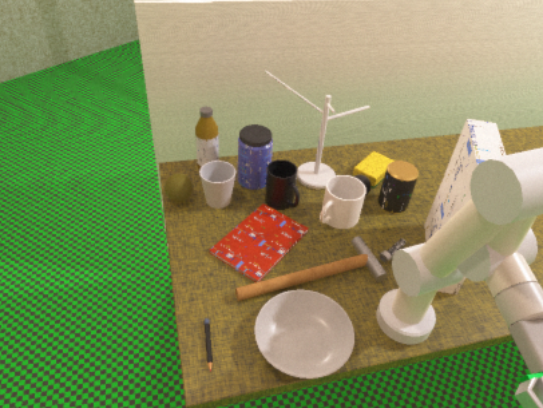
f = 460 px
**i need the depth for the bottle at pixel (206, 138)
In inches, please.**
43.6 inches

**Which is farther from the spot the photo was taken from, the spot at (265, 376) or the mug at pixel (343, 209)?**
the mug at pixel (343, 209)

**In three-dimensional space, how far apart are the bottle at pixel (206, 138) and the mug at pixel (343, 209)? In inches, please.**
14.7 inches

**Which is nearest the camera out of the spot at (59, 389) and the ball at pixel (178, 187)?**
the ball at pixel (178, 187)

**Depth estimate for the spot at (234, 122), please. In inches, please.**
55.3 inches

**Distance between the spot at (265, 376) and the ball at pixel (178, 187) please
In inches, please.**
18.4 inches

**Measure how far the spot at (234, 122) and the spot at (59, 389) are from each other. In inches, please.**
40.2 inches

